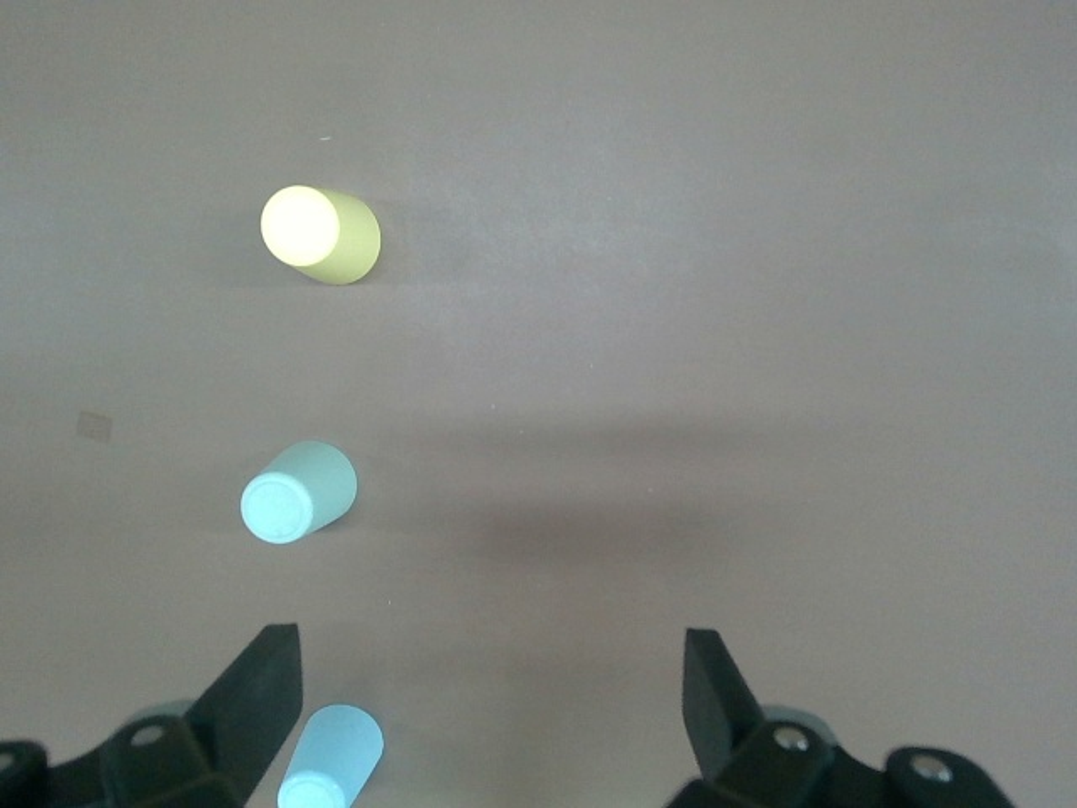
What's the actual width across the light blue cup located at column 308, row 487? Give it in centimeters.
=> Close to 6.3 cm.
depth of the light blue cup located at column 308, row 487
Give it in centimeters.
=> The camera is 49.6 cm from the light blue cup located at column 308, row 487.
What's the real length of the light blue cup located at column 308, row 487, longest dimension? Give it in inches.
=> My estimate is 3.8 in.
